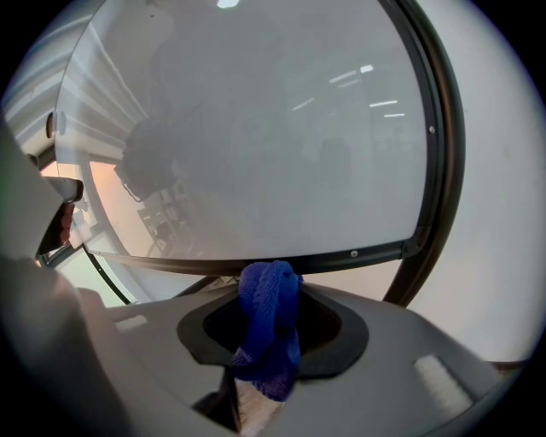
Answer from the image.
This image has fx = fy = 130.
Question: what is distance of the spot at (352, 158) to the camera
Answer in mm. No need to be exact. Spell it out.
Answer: sixty-five millimetres

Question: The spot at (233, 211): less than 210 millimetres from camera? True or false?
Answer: true

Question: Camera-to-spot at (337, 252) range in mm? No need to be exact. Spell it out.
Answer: ninety-seven millimetres

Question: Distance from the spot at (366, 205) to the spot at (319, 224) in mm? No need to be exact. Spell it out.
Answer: thirty-five millimetres

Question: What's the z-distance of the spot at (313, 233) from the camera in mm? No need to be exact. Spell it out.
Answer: ninety millimetres

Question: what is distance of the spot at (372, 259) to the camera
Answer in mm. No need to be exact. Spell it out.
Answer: ninety millimetres

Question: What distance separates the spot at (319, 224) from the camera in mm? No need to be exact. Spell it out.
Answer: eighty-seven millimetres

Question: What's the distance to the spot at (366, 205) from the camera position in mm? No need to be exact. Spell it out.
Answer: seventy-six millimetres

